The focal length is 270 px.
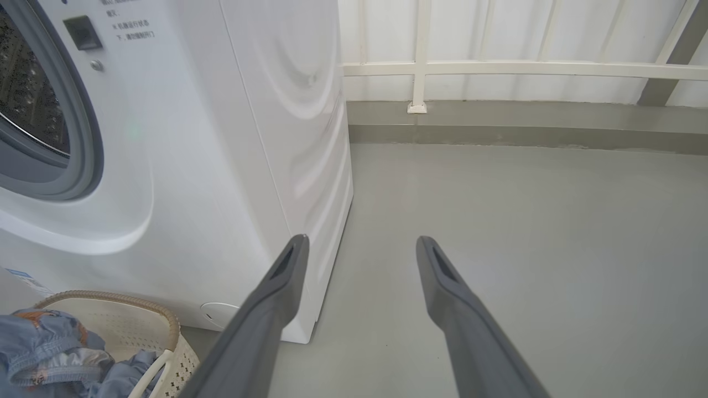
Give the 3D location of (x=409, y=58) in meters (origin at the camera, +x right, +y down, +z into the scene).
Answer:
(0.184, -0.483, 0.922)

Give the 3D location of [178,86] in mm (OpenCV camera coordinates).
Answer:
(-120, -77, 179)

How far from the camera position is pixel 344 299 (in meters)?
0.495

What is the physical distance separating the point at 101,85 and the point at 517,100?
46.33 inches

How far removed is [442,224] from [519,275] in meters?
0.186

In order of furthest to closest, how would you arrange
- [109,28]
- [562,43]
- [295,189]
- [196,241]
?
[562,43], [295,189], [196,241], [109,28]

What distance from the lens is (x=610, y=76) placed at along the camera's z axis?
0.827 meters

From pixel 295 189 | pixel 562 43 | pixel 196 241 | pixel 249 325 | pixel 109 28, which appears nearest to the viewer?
pixel 249 325

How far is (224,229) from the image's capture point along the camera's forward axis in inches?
10.39

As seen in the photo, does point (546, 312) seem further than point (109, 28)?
Yes

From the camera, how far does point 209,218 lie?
0.257 metres

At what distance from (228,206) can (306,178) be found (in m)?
0.145

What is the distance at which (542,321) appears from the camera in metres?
0.432

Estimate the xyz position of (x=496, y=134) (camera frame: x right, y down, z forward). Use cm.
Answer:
(46.5, -21.3, 88.4)

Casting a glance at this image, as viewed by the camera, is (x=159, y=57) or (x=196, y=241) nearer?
(x=159, y=57)

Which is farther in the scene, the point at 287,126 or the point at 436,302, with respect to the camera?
the point at 287,126

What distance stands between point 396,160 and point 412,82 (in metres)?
0.315

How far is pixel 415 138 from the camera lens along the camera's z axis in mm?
939

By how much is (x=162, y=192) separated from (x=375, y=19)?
0.886 m

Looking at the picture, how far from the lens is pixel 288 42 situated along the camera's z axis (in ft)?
0.957

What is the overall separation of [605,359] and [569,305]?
91 millimetres

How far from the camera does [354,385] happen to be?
15.14 inches

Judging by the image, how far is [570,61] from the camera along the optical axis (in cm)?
84.0
